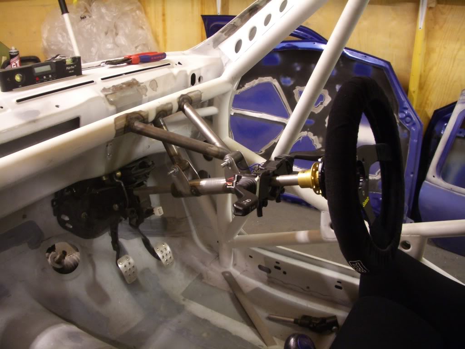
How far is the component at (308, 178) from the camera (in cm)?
90.0
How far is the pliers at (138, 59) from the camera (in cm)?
138.0
